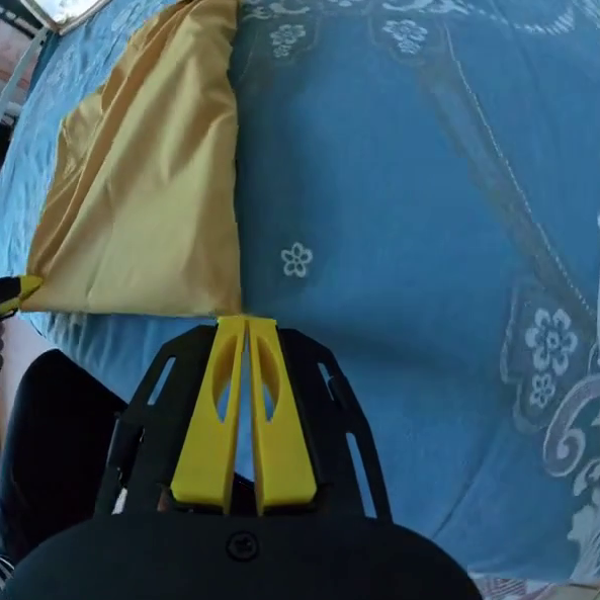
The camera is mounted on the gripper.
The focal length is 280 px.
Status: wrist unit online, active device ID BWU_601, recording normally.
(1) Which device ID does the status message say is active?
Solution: It's BWU_601.
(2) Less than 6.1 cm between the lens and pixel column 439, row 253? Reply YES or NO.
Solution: NO
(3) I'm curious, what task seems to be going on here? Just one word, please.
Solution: Folding
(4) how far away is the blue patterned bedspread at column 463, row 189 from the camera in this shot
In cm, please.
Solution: 15 cm
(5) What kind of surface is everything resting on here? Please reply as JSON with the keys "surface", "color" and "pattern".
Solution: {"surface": "bed-like surface with a fabric cover", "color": "blue", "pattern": "white flowers and swirls"}
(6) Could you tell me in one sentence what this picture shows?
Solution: A black gripper with yellow fingers is at the corner of a golden-yellow cloth lying on a blue floral cover, with another yellow-tipped tool at the cloth's other corner.
